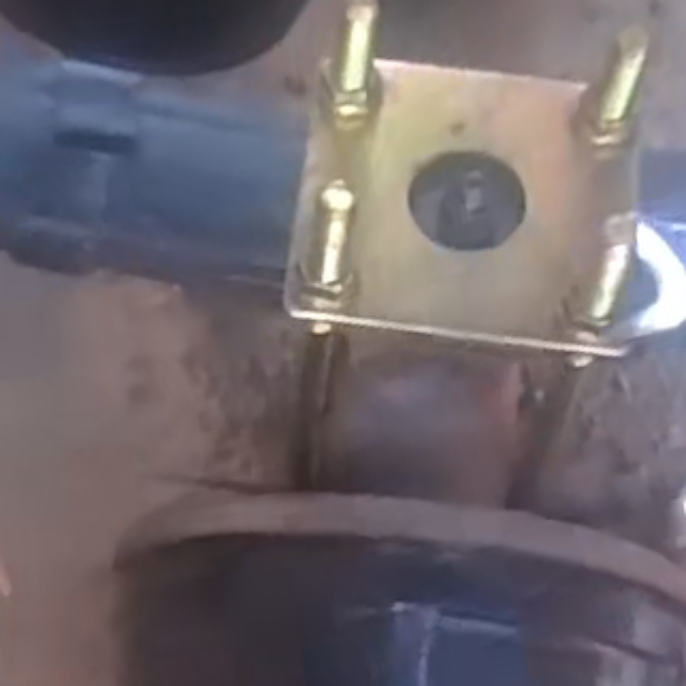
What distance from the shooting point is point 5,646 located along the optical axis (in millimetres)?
651

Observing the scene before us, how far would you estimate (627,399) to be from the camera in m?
0.70

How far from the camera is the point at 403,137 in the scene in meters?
0.36

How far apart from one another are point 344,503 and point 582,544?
0.06m

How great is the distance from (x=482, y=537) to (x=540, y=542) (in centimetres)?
1.5

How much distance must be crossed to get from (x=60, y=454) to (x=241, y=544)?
1.161 ft

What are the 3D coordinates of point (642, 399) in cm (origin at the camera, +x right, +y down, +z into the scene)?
(15.1, 2.9, 70.4)

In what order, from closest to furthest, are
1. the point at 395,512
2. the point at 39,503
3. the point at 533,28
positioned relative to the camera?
the point at 395,512, the point at 39,503, the point at 533,28

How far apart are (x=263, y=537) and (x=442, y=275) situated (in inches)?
3.14

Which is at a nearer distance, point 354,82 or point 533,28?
point 354,82

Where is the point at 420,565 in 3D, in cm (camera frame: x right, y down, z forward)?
(1.9, 5.5, 34.0)

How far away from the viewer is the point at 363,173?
35.7cm

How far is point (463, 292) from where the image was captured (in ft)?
1.14

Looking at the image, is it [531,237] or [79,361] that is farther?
[79,361]

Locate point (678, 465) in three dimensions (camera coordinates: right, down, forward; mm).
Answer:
(172, 63, 715)

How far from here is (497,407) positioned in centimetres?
42.2

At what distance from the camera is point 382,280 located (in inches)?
13.53

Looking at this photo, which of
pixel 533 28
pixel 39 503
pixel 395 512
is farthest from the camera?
pixel 533 28

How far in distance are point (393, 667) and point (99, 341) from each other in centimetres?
40.6

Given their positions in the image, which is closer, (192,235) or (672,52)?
(192,235)

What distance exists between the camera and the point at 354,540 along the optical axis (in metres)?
0.34

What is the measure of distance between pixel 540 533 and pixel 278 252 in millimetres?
97

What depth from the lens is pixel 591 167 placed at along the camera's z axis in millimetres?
367
